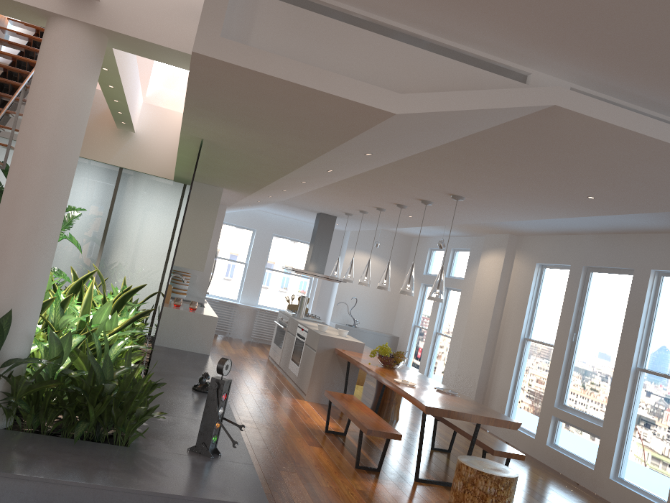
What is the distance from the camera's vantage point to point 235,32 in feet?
8.76

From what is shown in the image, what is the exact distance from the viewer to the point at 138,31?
3.51m

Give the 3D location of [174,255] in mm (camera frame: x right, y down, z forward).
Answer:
(-1093, 27, 4349)

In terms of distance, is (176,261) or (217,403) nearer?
(217,403)

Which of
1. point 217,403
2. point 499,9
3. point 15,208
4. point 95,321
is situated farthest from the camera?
point 95,321

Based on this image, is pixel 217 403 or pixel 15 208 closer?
pixel 15 208

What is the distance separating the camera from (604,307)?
707 cm

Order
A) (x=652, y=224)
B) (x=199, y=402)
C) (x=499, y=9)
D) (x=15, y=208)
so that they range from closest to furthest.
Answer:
(x=499, y=9) → (x=15, y=208) → (x=199, y=402) → (x=652, y=224)

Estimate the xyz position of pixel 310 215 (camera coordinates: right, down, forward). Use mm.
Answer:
(-421, -625, 10974)

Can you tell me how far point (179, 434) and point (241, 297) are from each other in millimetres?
8545

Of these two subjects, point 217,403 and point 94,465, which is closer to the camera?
point 94,465

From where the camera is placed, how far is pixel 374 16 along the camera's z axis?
111 inches

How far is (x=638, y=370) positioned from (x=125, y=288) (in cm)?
519

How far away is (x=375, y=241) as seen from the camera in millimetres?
11826

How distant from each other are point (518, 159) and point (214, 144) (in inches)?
82.1

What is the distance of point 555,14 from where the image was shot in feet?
8.05

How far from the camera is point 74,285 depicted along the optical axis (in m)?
6.23

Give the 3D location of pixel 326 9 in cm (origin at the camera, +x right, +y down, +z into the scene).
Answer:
(-4, -107, 281)

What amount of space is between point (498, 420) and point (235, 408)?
9.03 ft

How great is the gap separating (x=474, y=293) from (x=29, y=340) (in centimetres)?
715

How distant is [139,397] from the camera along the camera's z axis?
3945 millimetres

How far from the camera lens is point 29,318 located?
3.47 metres

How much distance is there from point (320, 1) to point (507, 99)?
3.07 feet
